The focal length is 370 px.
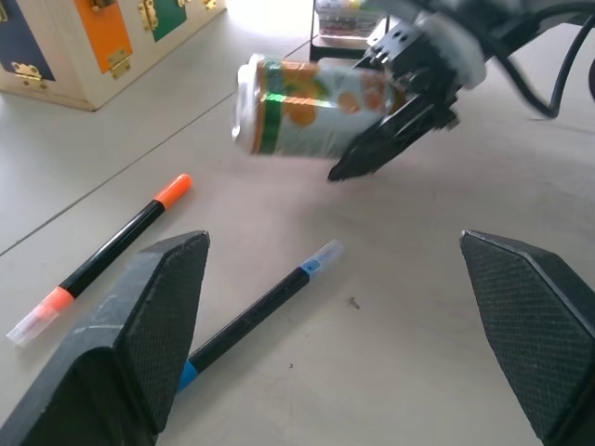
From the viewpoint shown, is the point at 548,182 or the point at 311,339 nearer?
the point at 311,339

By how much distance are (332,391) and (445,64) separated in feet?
0.630

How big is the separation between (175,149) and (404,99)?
0.180m

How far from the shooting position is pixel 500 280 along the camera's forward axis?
8.4cm

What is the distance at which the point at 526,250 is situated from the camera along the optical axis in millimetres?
80

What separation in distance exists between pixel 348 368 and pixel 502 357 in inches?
4.54

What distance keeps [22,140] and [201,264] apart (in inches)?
11.31

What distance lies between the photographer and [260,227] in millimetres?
246

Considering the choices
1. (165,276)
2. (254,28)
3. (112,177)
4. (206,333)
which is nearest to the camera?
(165,276)

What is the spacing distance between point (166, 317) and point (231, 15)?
53.0cm

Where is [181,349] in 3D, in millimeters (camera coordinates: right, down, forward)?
(-25, 27, 79)

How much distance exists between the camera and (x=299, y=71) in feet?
0.733

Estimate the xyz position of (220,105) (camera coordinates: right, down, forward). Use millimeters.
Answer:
(-73, -114, 346)

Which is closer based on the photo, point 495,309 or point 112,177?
point 495,309

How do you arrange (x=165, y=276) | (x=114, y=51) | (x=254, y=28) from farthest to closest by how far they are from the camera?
1. (x=254, y=28)
2. (x=114, y=51)
3. (x=165, y=276)

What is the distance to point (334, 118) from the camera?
22.4cm

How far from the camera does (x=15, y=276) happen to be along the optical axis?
20.8 cm

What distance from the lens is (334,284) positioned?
0.219 metres

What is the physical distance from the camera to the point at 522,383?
0.243 ft

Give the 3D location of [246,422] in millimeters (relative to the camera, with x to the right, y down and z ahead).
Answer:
(-24, 90, 167)

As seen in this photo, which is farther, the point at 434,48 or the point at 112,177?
the point at 112,177

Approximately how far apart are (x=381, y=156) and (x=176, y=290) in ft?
0.608

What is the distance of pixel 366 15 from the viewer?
0.349 meters
